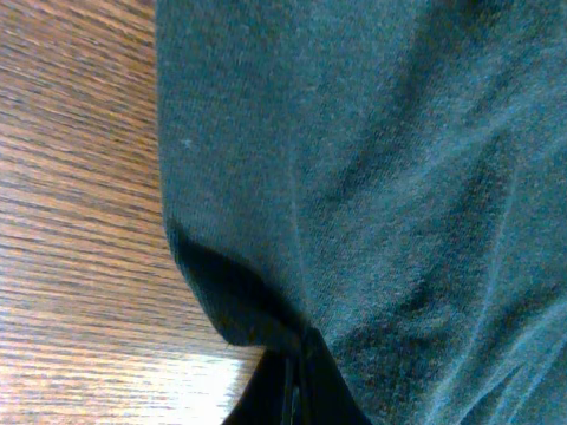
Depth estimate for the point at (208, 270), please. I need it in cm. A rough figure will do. 8 centimetres
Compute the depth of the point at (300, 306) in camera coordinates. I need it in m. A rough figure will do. 0.09 metres
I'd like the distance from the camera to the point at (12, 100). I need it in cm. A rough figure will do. 6 centimetres
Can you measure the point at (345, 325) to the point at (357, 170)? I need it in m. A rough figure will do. 0.04 metres
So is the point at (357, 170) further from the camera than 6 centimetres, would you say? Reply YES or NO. YES
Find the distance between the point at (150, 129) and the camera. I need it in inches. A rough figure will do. 3 inches
